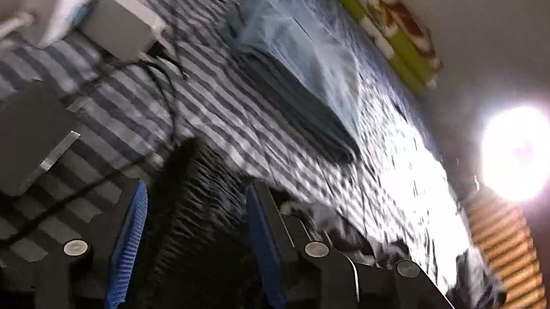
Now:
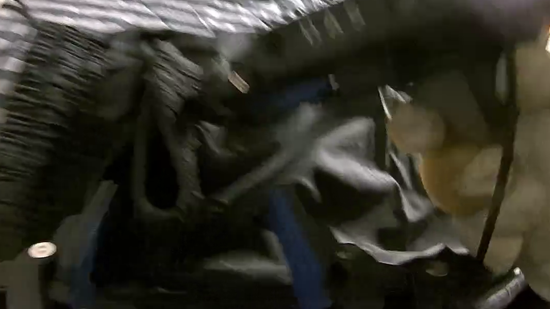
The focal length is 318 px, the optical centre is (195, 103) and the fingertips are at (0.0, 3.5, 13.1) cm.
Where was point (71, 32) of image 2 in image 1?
[221, 164]
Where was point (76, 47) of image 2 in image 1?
[225, 184]
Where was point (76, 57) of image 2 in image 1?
[226, 198]
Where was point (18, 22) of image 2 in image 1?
[155, 98]
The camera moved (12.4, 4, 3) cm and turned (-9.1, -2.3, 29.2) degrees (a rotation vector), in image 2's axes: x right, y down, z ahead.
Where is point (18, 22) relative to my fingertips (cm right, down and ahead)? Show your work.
Match in image 1: (155, 98)
Lens distortion: too large to triangulate
Estimated depth ≈ 24.8 cm
Right of the camera ≈ -16.0 cm
Down from the camera ≈ -7.3 cm
From the fingertips = (right, down, depth) − fingertips = (-16.0, -7.3, 24.8) − (0.0, 3.5, 13.1) = (-16.0, -10.8, 11.7) cm
Between the fingers? no
